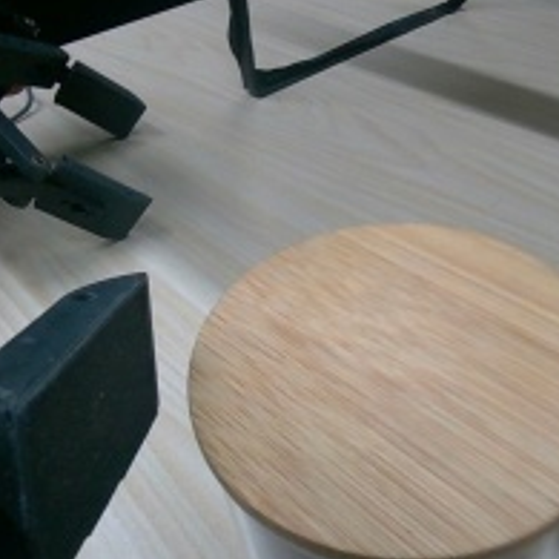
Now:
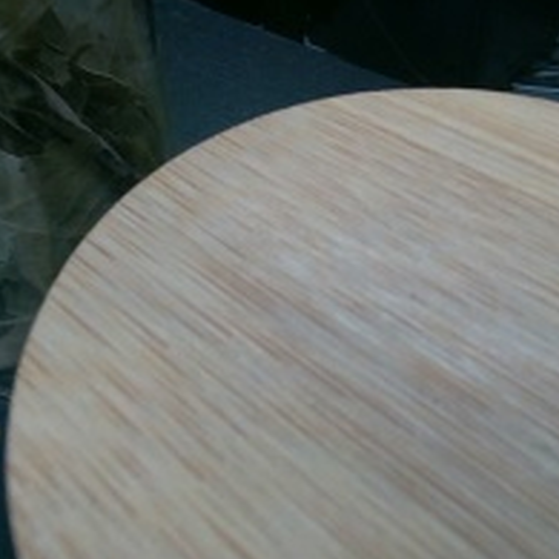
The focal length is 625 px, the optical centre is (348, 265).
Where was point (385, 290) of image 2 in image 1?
moved
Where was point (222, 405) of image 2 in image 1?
moved
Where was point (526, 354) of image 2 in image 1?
moved
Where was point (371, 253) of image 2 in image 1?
moved
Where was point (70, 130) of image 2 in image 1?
out of view
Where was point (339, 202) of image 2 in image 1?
moved
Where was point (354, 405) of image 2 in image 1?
moved
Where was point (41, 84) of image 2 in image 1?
out of view
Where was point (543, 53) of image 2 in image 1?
out of view
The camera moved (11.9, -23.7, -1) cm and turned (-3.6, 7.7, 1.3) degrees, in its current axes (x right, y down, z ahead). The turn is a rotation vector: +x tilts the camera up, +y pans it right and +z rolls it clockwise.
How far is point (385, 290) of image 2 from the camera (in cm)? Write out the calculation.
Match in image 1: it moved, so can't triangulate
Depth: about 6.8 cm
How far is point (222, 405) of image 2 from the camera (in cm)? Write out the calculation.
Match in image 1: it moved, so can't triangulate
Depth: about 6.1 cm
